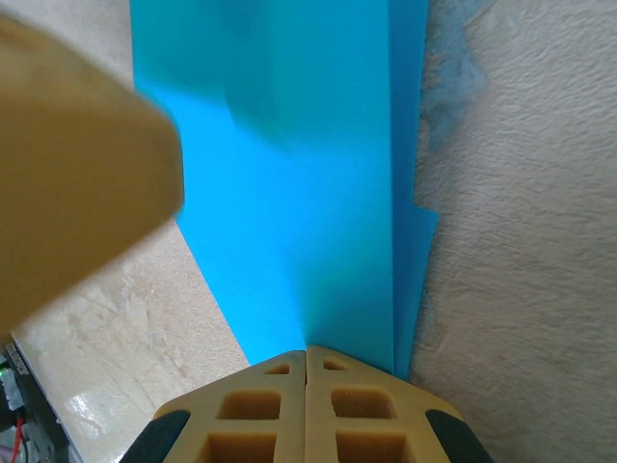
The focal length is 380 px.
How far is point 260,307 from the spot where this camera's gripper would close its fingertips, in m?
0.020

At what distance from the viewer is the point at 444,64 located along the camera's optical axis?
0.061 metres

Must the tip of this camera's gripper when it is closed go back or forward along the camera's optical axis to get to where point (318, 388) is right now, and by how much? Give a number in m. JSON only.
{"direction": "back", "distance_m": 0.023}

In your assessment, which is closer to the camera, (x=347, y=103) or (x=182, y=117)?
(x=347, y=103)

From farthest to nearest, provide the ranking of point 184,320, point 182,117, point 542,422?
point 184,320, point 182,117, point 542,422

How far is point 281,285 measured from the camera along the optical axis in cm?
9.3

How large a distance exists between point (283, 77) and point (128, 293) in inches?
4.78

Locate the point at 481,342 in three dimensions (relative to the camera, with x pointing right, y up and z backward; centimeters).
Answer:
(3.1, -2.0, -6.6)

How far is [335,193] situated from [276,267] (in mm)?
27

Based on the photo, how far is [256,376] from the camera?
0.076m

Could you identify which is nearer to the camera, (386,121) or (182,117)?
(386,121)

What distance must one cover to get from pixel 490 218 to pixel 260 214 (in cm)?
5.2

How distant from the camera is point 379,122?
67 mm

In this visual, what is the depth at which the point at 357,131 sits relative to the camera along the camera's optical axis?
0.070 m

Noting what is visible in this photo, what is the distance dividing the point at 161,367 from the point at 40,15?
15.6 centimetres

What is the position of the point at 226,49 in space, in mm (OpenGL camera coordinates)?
(-19, 43, -91)

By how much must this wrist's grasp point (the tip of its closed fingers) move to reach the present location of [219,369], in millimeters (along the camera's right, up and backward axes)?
(-29, -12, -31)

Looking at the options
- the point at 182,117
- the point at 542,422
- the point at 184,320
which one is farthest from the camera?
the point at 184,320

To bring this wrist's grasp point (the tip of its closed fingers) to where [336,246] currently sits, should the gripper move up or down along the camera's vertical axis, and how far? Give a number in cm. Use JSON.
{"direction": "up", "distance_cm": 3.0}

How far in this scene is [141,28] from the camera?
111 mm

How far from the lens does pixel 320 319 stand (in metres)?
0.086

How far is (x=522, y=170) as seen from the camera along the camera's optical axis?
57 mm

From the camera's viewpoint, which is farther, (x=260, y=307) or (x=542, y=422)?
(x=260, y=307)

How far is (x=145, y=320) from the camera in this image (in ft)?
0.507

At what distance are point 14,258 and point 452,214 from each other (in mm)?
61

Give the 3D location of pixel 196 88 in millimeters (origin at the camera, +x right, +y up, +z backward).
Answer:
(-29, 38, -101)

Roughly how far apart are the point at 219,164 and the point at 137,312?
3.57 inches
